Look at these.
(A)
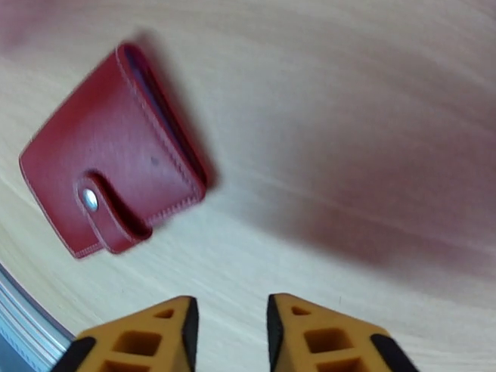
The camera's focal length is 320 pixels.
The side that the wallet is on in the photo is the left.
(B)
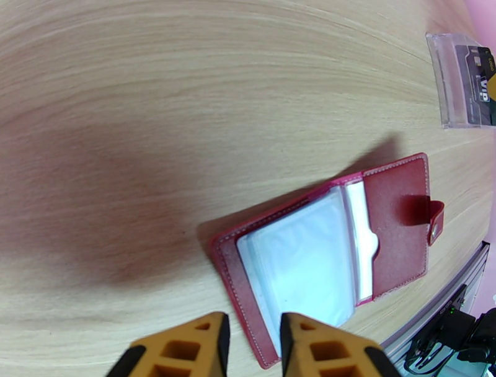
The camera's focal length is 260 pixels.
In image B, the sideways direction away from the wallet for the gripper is left.
